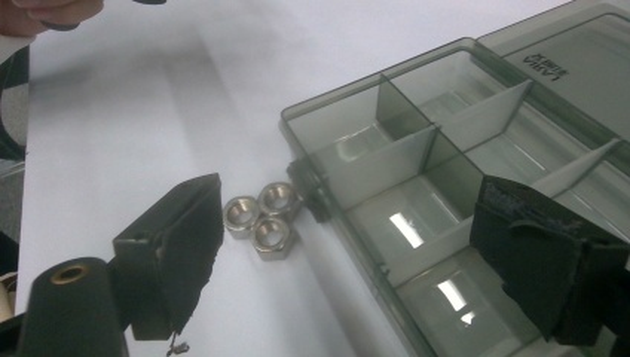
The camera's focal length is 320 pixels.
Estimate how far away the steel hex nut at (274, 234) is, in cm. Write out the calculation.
Real size ~ 2.2 cm
Endpoints: (274, 217), (274, 259)
Size in the image = 259 - 217 = 42 px
Distance = focal length * real size / size in the image = 320 * 2.2 / 42 = 16.8 cm
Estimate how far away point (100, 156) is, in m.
0.225
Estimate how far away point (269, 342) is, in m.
0.149
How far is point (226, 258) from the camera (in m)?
0.174
